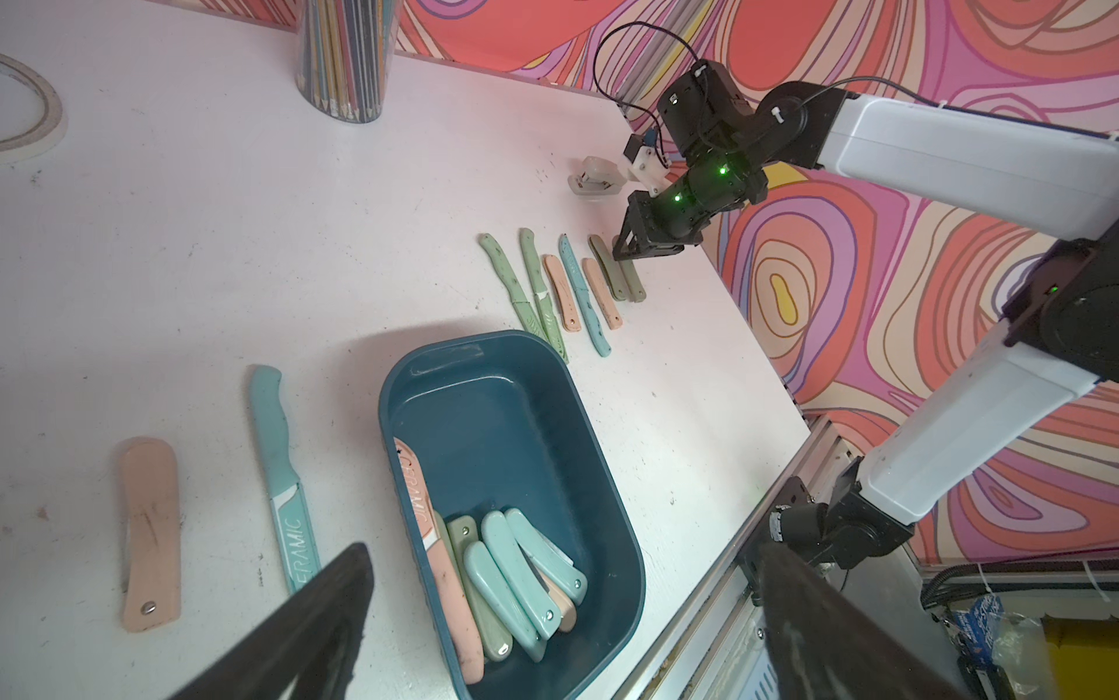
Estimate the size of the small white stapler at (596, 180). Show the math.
Actual size ≈ 6.5 cm
Edges: (583, 196), (613, 162)
Size in the image = √((613 - 583)² + (196 - 162)²) = 45 px
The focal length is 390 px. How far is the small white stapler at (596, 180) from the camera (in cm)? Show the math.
Distance from the camera = focal length × actual size / size in the image = 390 × 6.5 / 45 = 56.3 cm
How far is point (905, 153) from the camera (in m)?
0.32
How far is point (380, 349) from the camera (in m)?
0.34
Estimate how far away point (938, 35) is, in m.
0.50
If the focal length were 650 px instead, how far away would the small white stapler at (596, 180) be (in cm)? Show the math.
Distance from the camera = focal length × actual size / size in the image = 650 × 6.5 / 45 = 93.9 cm
